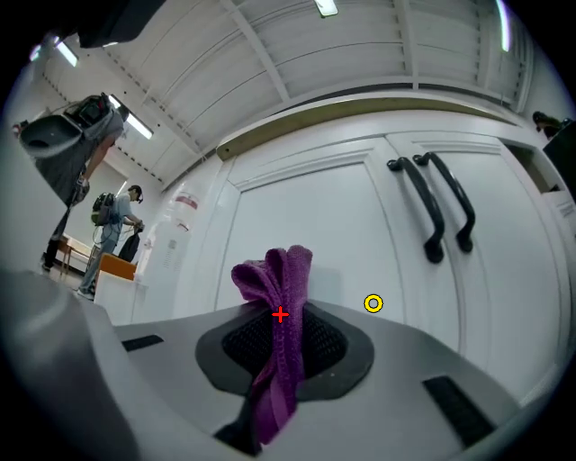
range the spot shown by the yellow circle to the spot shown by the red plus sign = 0.075 m
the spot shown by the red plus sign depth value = 0.067 m
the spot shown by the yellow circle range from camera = 0.090 m
